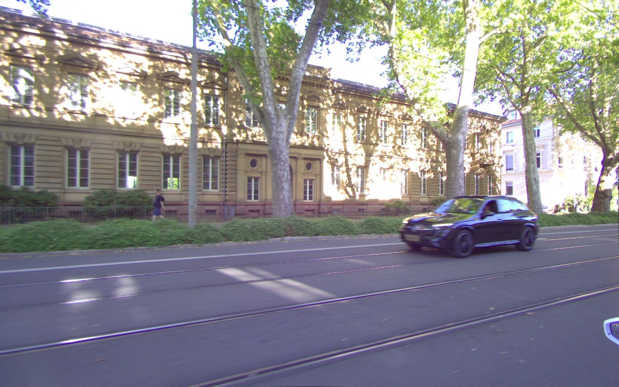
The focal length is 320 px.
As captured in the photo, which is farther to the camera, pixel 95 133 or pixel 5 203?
pixel 95 133

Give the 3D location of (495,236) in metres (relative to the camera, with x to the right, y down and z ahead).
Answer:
(5.33, 1.14, 9.20)

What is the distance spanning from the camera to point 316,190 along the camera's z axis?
24.9m

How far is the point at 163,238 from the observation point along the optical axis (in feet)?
32.3

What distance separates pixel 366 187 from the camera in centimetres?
2789

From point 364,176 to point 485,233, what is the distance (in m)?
19.2

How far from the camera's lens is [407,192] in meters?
30.2

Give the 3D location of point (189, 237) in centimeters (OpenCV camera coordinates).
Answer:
(-397, 130, 1027)

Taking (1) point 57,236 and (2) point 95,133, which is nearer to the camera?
(1) point 57,236

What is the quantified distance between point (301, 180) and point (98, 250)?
1694 centimetres

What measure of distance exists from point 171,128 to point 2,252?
1421 cm

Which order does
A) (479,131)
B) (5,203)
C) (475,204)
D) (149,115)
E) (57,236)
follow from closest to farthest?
(57,236) → (475,204) → (5,203) → (149,115) → (479,131)

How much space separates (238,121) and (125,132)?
271 inches

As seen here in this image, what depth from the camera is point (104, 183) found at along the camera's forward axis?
58.4ft

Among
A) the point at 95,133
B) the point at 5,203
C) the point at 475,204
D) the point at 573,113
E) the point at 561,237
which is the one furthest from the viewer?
the point at 573,113

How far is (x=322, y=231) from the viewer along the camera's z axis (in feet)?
40.5

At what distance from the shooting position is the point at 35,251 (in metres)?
7.81

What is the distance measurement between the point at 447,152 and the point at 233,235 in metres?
12.2

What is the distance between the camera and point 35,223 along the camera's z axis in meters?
8.82

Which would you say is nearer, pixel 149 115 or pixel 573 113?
pixel 149 115

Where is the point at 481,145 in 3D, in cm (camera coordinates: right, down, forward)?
(1828, -525, 3423)

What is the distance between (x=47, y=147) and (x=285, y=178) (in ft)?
48.2

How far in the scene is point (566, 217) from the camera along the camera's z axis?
21276 millimetres
